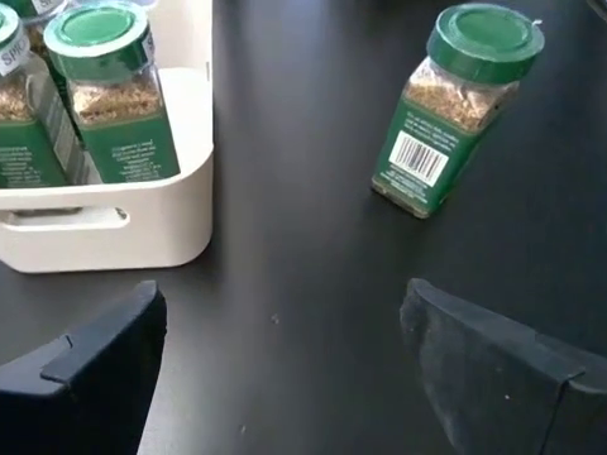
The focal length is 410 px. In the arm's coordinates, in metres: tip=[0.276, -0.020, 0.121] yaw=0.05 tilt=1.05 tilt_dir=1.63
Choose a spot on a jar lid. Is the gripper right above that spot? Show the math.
Jar lid: pixel (487, 39)
Going straight down, the gripper lands at: (272, 420)
Offset right in the picture ~ 0.092 m
Offset up in the picture ~ 0.116 m
Picture right, in the arm's axes = (cos(yaw), sin(yaw)) = (cos(0.05), sin(0.05)) = (0.999, 0.050)
Picture up, in the arm's axes = (-sin(yaw), cos(yaw)) = (-0.050, 0.999)
Move = offset right * picture right + offset up * picture up = 0.092 * (0.999, 0.050) + 0.116 * (-0.050, 0.999) = (0.086, 0.120) m
Target = tip + move = (0.276, -0.020) + (0.086, 0.120) = (0.362, 0.100) m
Length of the move = sqrt(0.086**2 + 0.120**2) = 0.148 m
Lined up (within 0.02 m)? 0.148 >= 0.02, so no
